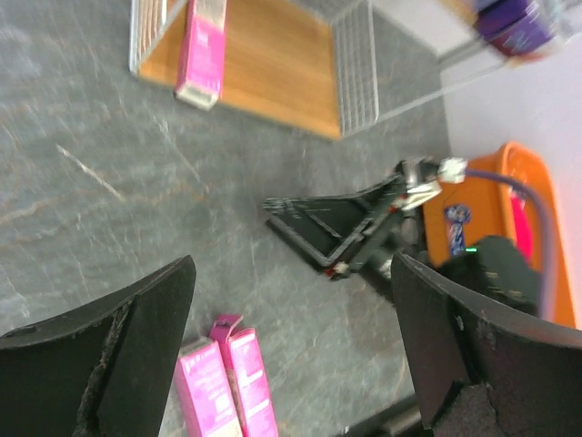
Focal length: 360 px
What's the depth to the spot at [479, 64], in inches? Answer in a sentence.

The distance from the camera to the spot at [479, 64] is 32.0 inches.

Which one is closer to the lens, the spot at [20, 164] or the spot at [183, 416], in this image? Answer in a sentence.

Comparing how far the spot at [20, 164] and the spot at [183, 416] are from the camera, the nearer is the spot at [20, 164].

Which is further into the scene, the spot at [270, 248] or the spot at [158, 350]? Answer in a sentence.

As for the spot at [270, 248] and the spot at [158, 350], the farther away is the spot at [270, 248].

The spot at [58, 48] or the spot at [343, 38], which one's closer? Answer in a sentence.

Comparing the spot at [343, 38] and the spot at [58, 48], the smaller distance from the camera belongs to the spot at [58, 48].

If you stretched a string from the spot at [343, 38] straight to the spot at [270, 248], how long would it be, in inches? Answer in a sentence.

The segment joining the spot at [343, 38] and the spot at [270, 248] has a length of 14.0 inches.

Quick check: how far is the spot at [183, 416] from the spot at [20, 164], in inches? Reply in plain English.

Straight-line distance, the spot at [183, 416] to the spot at [20, 164]: 10.3 inches.

